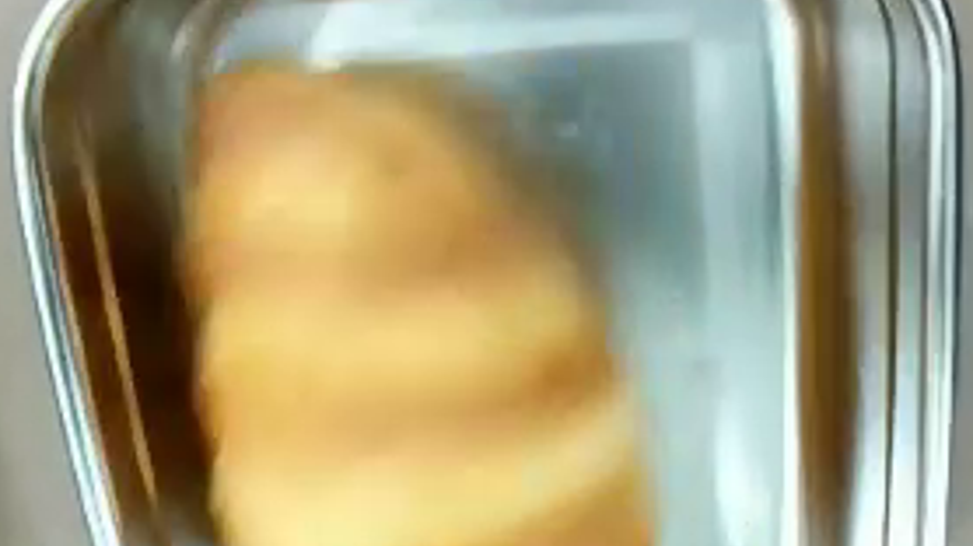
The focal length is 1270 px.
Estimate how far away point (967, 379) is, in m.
0.237
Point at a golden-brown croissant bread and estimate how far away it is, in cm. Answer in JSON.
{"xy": [418, 414], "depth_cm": 17.4}
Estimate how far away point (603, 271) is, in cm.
22.8
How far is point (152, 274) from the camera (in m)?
0.193
